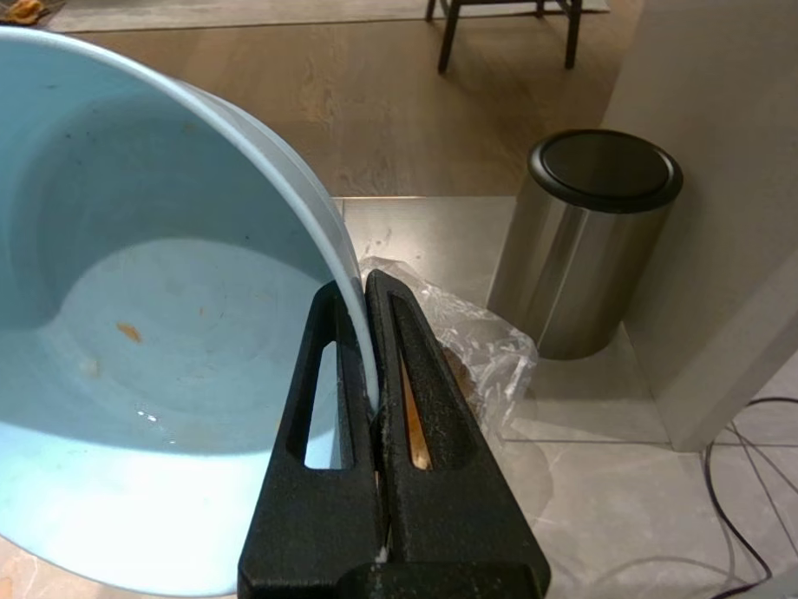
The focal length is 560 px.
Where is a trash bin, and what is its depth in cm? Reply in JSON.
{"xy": [602, 187], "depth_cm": 75.6}
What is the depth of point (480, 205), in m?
1.25
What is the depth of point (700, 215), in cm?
75.9
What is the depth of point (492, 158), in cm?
138.1
